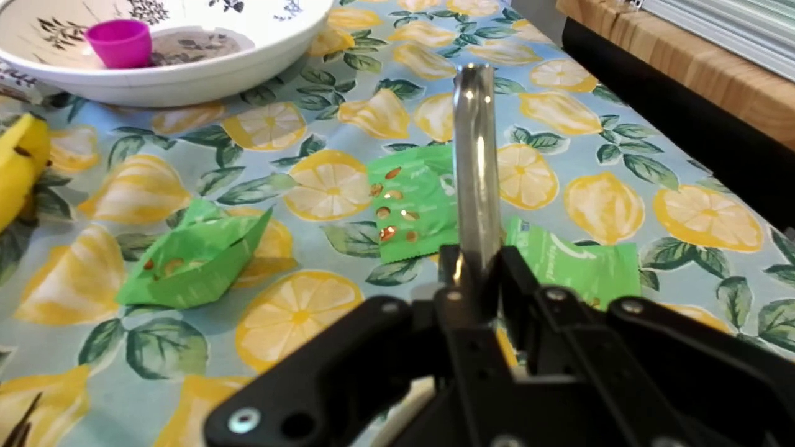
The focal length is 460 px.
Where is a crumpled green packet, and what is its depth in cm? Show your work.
Pixel: (193, 257)
Opposite edges: (168, 233), (230, 286)
Span in pixels = √((230 - 168)² + (286 - 233)²) = 82 px
True span ≈ 5.0 cm
Distance = focal length × true span / span in pixels = 460 × 5.0 / 82 = 28.0 cm
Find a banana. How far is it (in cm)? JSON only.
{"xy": [21, 165], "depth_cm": 30.0}
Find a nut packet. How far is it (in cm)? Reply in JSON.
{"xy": [410, 208], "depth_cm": 33.8}
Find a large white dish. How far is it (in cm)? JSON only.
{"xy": [248, 81], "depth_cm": 41.6}
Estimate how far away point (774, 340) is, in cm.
28.1
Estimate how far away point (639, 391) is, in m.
0.083
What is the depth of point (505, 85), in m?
0.497
